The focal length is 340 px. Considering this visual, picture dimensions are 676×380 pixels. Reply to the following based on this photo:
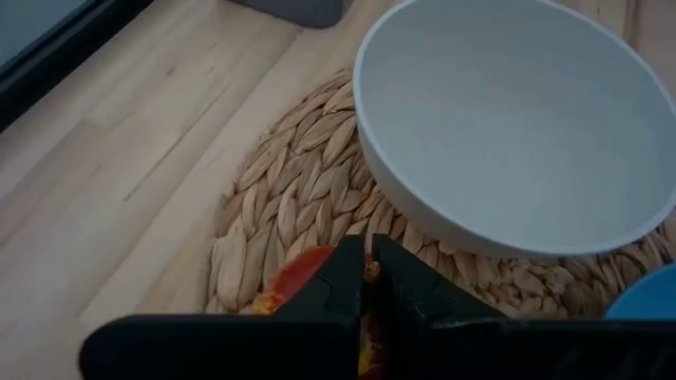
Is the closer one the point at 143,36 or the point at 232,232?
the point at 232,232

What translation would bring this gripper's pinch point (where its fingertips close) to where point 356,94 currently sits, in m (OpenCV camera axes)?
(-0.003, -0.062, 0.038)

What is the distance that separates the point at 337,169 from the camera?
22.0cm

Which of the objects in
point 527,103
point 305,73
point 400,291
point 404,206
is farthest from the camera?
point 305,73

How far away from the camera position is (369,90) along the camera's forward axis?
0.166 metres

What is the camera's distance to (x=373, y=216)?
0.206 m

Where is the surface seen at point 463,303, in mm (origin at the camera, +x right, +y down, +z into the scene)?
(23, 20, 63)

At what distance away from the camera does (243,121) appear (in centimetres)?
24.3

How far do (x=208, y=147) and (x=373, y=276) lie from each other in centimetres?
17.9

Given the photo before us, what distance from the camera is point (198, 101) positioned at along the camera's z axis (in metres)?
0.248

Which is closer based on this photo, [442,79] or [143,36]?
[442,79]

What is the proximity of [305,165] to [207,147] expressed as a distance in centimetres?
7.1

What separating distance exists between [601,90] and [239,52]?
0.245 m

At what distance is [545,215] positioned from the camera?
0.173 metres

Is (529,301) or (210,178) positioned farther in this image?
(210,178)

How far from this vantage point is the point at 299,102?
0.807ft

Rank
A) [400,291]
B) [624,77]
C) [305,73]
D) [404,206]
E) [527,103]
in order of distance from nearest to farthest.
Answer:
[400,291], [404,206], [624,77], [527,103], [305,73]

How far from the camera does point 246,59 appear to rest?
26.9 cm

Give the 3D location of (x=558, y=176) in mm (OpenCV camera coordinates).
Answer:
(121, -9, 188)

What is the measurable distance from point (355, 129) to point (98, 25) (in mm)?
221

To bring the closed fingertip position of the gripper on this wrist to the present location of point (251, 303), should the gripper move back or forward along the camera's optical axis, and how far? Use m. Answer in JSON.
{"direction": "forward", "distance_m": 0.073}

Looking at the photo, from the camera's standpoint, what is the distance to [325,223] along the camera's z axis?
0.665ft

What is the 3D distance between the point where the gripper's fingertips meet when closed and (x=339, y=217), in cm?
9.6

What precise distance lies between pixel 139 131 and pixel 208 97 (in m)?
0.053

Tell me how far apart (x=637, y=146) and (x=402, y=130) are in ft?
0.368

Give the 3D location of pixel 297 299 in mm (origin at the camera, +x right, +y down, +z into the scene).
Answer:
(-8, 20, 65)

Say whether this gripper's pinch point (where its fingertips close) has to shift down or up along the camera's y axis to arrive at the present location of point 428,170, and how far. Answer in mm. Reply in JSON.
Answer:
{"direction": "up", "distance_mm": 32}
